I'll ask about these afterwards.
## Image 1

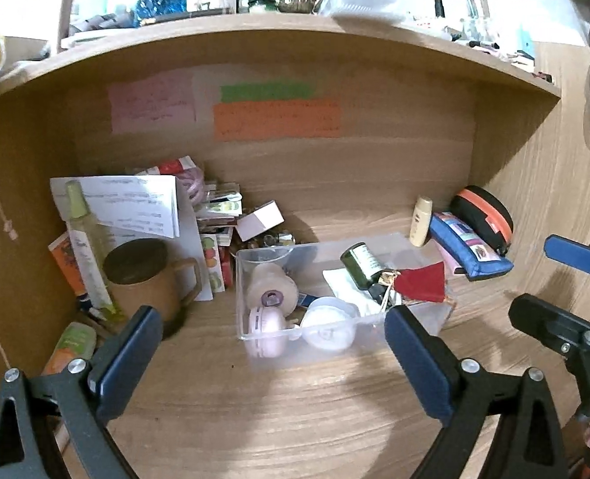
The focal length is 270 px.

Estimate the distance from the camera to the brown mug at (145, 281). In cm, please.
26.8 cm.
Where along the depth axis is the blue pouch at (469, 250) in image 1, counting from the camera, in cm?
38.4 cm.
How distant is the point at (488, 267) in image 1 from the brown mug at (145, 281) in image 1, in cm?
49.4 cm.
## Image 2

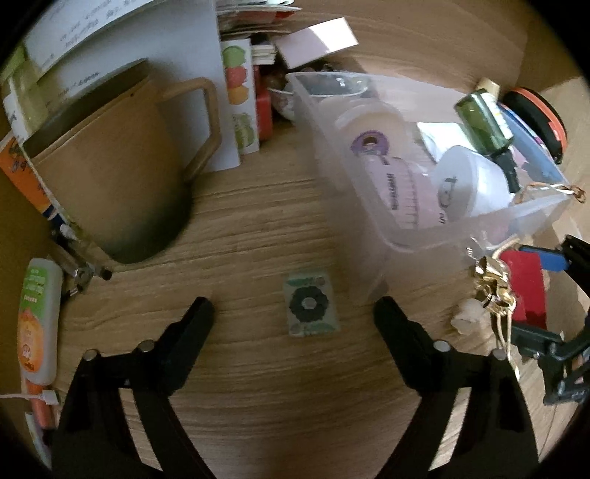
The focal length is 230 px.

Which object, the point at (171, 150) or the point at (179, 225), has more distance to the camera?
The point at (179, 225).
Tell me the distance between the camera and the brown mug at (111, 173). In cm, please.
7.4 cm.
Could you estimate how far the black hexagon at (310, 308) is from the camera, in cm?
10.3 cm.
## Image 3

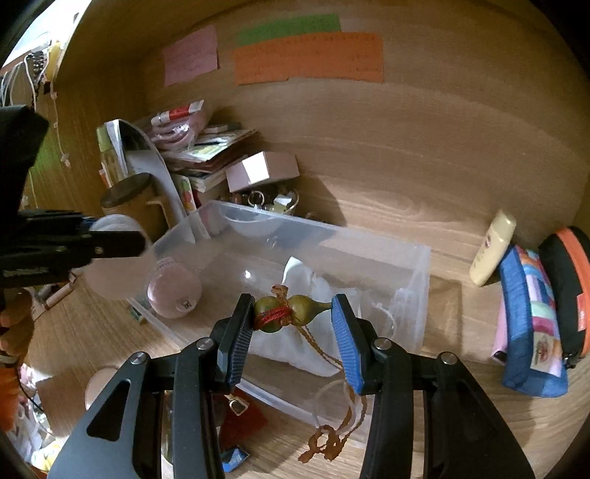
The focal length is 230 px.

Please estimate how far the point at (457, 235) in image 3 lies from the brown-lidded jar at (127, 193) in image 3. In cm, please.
43.0 cm.
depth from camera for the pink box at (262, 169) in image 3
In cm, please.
24.5 cm.
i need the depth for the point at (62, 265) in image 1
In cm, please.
28.2 cm.
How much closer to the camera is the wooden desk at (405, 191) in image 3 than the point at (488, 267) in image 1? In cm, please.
12.0 cm.
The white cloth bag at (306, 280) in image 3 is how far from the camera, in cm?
18.8 cm.
